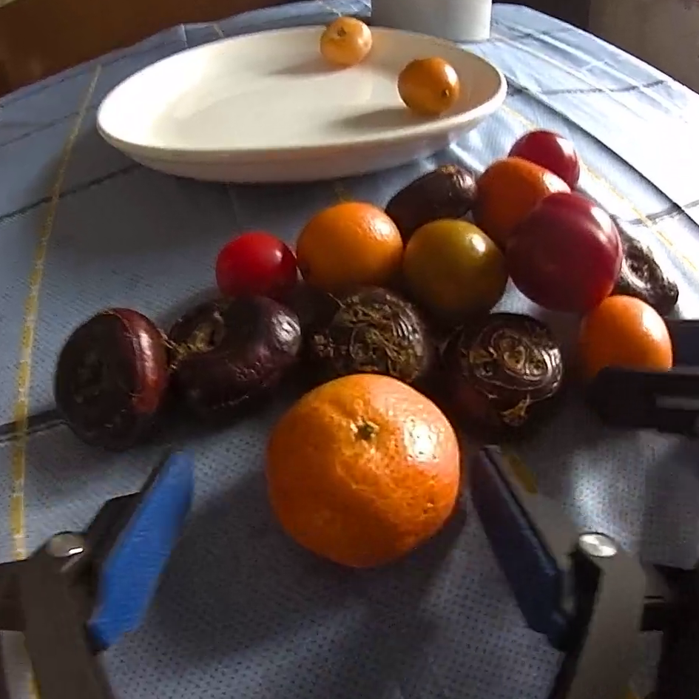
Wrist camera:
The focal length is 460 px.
Prompt: In the photo, does the dark fruit near [112, 367] lie right or left of the big orange near [363, 460]?
Response: left

Prompt: To get to the white oval plate near [256, 106], must the dark fruit near [112, 367] move right or left in the picture?
Response: right

Prompt: With the gripper camera view in mind, would the big orange near [363, 460] be narrower than 0.027 m?
Response: no

